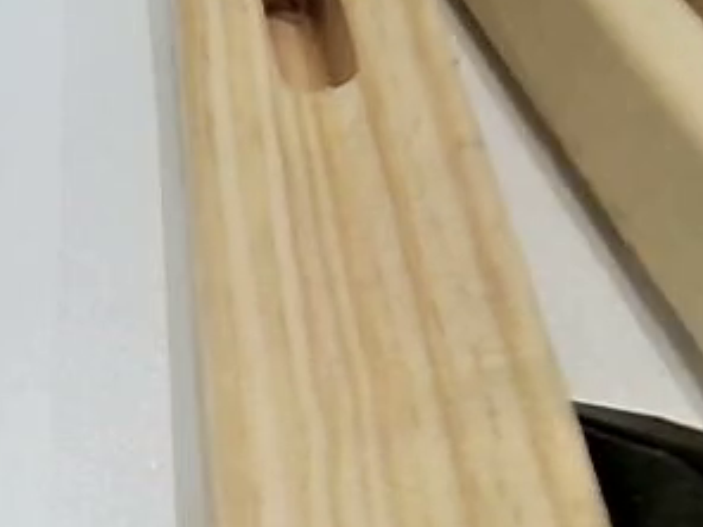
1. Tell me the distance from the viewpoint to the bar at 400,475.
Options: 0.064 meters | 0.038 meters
0.064 meters
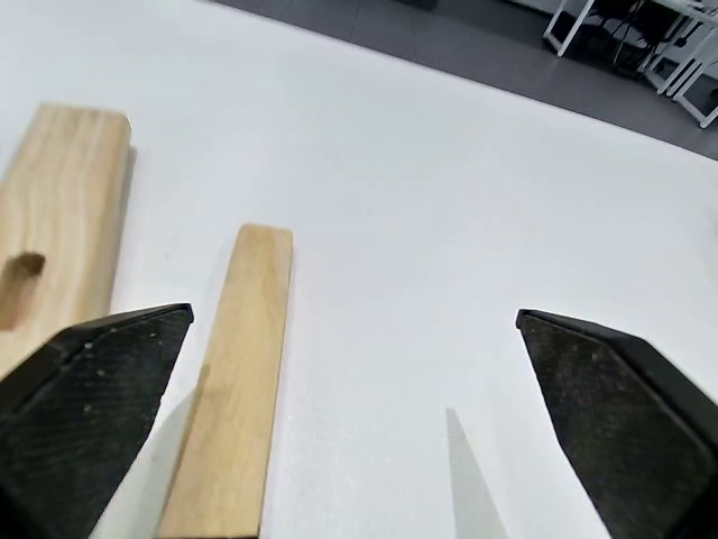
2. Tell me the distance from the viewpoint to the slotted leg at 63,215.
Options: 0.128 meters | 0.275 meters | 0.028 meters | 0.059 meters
0.128 meters
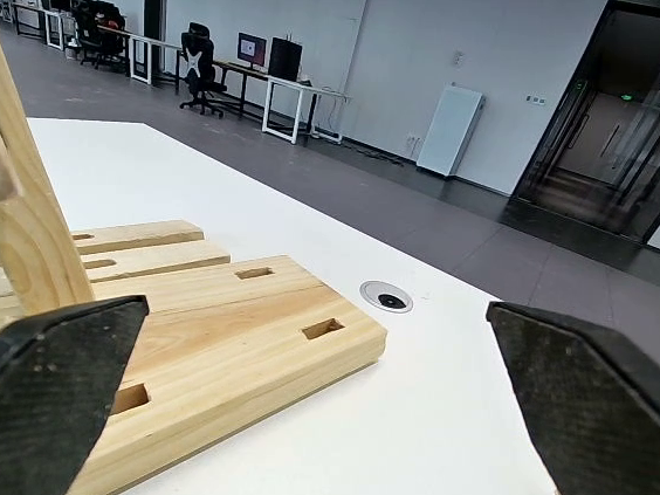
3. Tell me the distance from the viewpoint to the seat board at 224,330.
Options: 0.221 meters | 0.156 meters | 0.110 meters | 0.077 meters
0.221 meters
